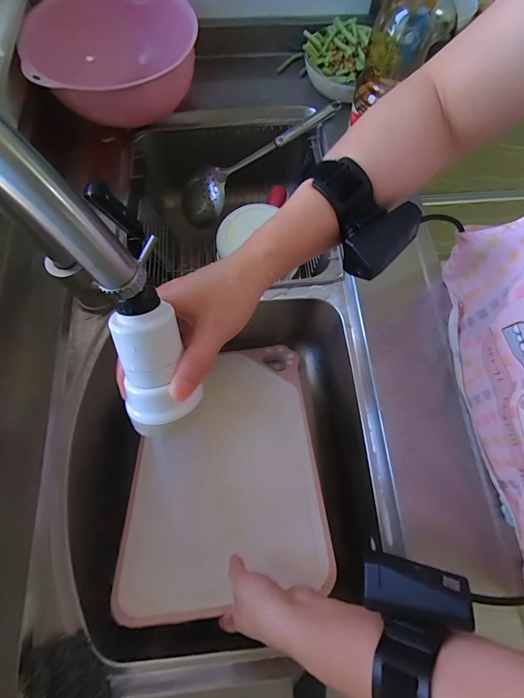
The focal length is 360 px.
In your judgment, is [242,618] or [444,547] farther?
[444,547]

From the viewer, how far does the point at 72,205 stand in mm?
167

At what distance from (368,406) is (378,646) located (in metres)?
0.252

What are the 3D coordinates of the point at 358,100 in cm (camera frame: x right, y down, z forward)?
(14.0, -36.3, 49.2)

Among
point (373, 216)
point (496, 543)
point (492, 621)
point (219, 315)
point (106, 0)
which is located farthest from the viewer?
point (106, 0)

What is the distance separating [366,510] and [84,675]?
1.387 feet

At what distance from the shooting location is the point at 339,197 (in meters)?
0.265

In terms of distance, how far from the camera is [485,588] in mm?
427

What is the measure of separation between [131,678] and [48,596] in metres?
0.121

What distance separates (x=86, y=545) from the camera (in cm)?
50.1

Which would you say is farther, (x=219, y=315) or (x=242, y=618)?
(x=242, y=618)

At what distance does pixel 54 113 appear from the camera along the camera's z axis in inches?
20.15

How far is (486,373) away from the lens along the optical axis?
0.338 metres

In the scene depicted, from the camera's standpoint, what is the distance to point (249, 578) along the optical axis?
34.5 cm

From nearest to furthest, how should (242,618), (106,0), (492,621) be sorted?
(242,618), (492,621), (106,0)

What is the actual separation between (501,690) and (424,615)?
0.158 feet

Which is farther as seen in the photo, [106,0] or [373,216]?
[106,0]

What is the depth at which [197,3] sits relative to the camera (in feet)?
1.730

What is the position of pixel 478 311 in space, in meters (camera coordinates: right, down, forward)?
(0.225, -0.041, 0.367)

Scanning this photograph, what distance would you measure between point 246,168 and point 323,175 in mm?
393

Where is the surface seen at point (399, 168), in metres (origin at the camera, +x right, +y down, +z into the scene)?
(0.109, -0.144, 0.272)

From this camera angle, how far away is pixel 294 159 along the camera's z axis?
636mm

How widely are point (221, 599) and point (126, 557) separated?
0.115m
